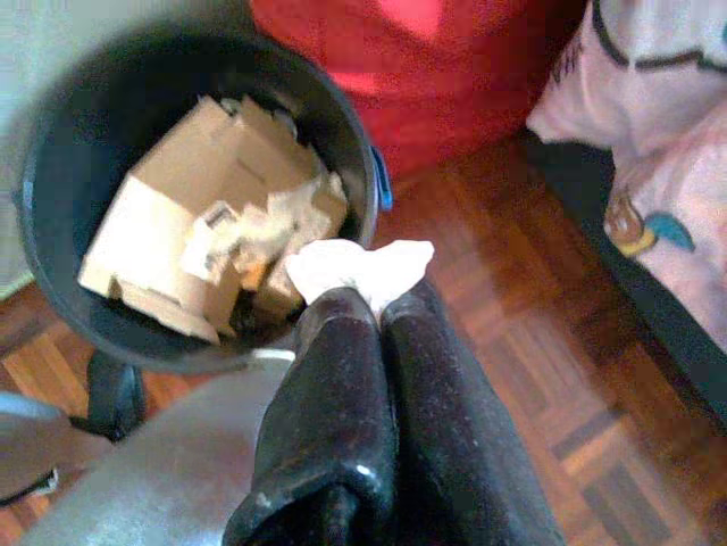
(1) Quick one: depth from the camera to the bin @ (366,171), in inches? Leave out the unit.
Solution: 16.3
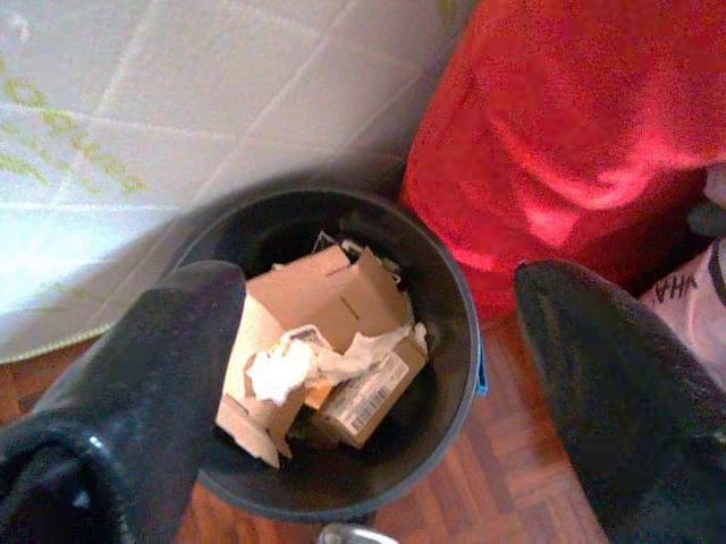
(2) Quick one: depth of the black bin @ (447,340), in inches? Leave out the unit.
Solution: 18.6
